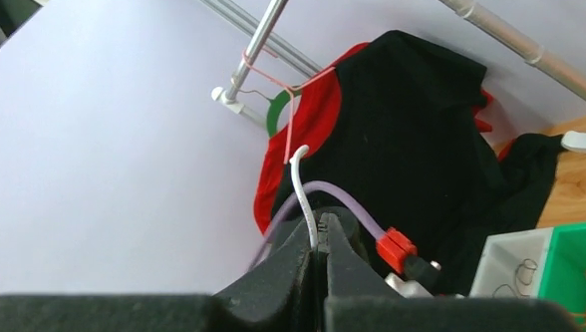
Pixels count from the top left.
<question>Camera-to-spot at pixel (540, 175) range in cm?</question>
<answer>approx. 70.8cm</answer>
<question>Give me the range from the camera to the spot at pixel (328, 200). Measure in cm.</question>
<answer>approx. 70.4cm</answer>
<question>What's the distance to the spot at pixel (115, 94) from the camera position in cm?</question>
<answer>approx. 89.8cm</answer>
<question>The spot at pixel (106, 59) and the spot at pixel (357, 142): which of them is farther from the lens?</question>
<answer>the spot at pixel (106, 59)</answer>
